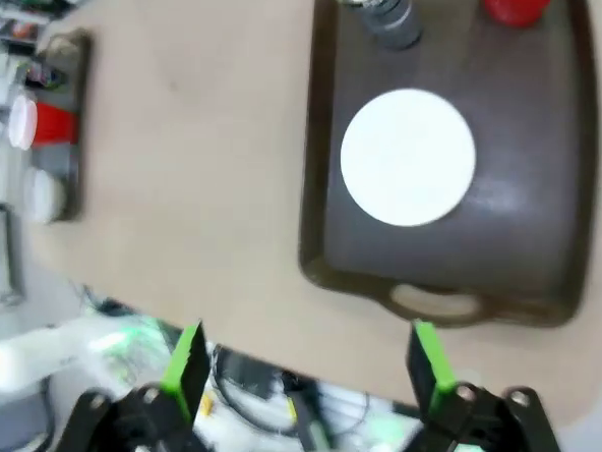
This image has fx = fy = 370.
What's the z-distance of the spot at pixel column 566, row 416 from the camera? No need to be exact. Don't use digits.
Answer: twenty-eight centimetres
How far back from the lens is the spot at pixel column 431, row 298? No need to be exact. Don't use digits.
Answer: thirty-five centimetres
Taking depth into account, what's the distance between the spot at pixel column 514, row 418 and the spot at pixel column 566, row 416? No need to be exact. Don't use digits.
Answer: thirty-four centimetres
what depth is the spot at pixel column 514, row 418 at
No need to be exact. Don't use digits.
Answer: seven centimetres
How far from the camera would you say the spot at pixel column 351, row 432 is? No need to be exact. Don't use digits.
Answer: fifty-eight centimetres
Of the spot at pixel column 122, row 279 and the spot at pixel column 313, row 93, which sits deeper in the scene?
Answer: the spot at pixel column 122, row 279
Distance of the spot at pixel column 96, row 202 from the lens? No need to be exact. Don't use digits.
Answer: sixty-two centimetres
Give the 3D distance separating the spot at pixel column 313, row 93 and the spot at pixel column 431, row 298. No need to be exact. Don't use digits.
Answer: twenty-four centimetres
